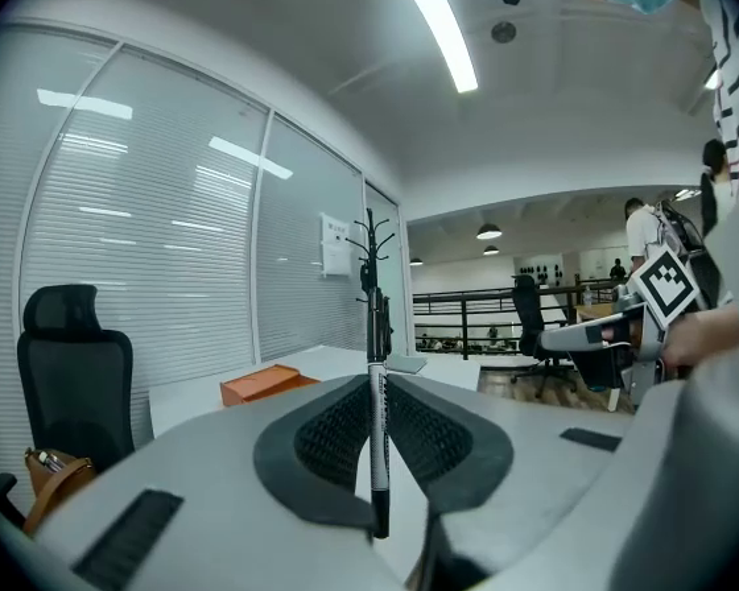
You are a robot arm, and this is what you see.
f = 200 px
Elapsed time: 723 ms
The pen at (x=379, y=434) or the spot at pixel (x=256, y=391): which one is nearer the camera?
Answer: The pen at (x=379, y=434)
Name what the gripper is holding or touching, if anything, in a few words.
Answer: A marker pen with a white barrel
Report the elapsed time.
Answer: 723 ms
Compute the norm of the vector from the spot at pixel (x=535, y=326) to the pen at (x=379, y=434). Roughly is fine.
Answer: About 238 cm
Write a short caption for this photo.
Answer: Robot gripper at work in an office
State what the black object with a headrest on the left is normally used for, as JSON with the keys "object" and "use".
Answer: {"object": "office chair", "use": "sitting at a desk"}
